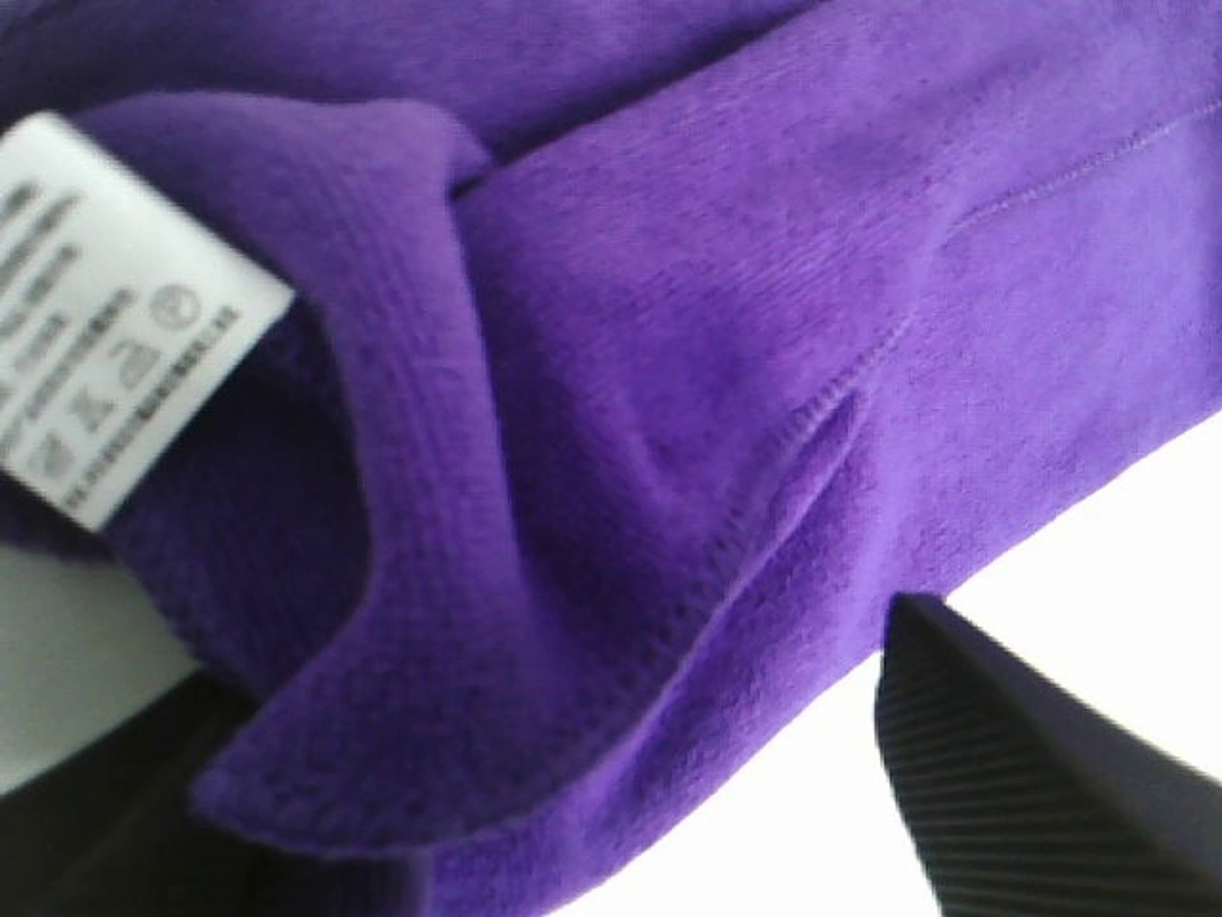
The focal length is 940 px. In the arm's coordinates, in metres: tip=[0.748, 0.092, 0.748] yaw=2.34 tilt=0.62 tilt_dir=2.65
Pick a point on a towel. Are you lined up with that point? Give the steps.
Towel: at (726, 344)
Spot straight below the gripper: (531, 616)
Error right in the picture ≈ 0.018 m
Error up in the picture ≈ 0.041 m
Picture right, in the arm's axes = (cos(yaw), sin(yaw)) = (cos(2.34), sin(2.34)) = (-0.696, 0.718)
Picture up, in the arm's axes = (-sin(yaw), cos(yaw)) = (-0.718, -0.696)
Move = error right · picture right + error up · picture up = 0.018 · (-0.696, 0.718) + 0.041 · (-0.718, -0.696) = (-0.042, -0.016) m
Goal = tip + move = (0.748, 0.092) + (-0.042, -0.016) = (0.706, 0.076) m
Length of the move = √((-0.042)² + (-0.016)²) = 0.045 m
Lined up (within 0.02 m)? 0.045 ≥ 0.02, so no
